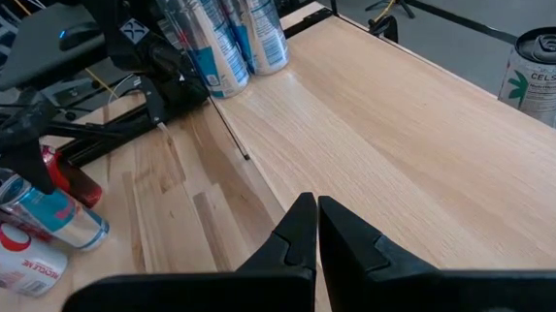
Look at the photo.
farther from lens, the point at (x=113, y=183) or the point at (x=286, y=37): point at (x=113, y=183)
farther from lens, the point at (x=147, y=94) or the point at (x=379, y=139): point at (x=147, y=94)
farther from lens, the point at (x=387, y=216) or the point at (x=521, y=68): point at (x=521, y=68)
estimated 3D distance, the point at (x=379, y=139) to the point at (x=219, y=255) (centimetres): 25.8
estimated depth of the point at (x=219, y=255) (centimetres): 40.5
the point at (x=286, y=37) → the point at (x=147, y=94) length (centimetres): 38.2
